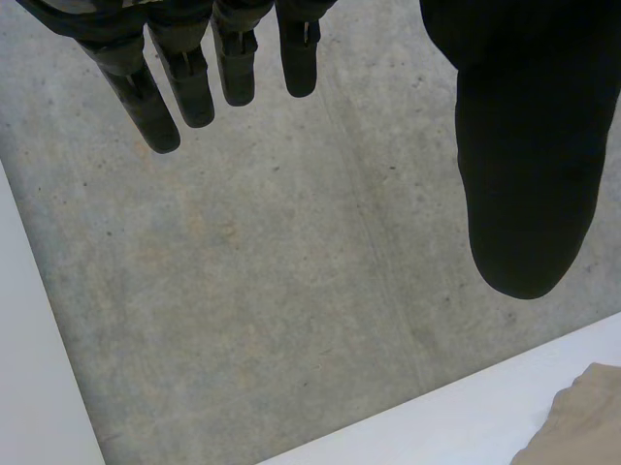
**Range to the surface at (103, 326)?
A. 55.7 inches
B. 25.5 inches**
B

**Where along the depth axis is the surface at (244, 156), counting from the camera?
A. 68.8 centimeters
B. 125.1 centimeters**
A

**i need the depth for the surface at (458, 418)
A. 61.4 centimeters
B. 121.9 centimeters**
A

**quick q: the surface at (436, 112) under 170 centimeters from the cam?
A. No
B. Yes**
B

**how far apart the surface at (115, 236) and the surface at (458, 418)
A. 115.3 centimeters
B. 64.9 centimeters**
B

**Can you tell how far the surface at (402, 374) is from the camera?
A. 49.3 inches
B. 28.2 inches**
B

